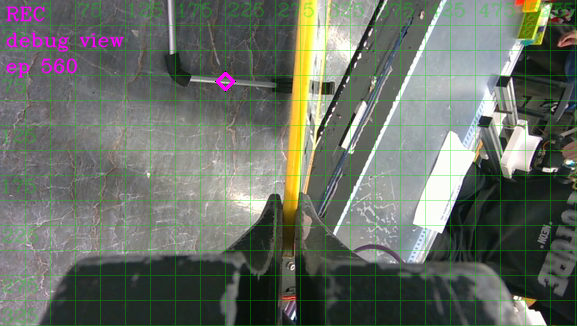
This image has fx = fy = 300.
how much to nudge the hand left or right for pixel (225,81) Left 2.2 inches
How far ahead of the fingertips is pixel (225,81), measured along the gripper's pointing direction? 5.3 inches
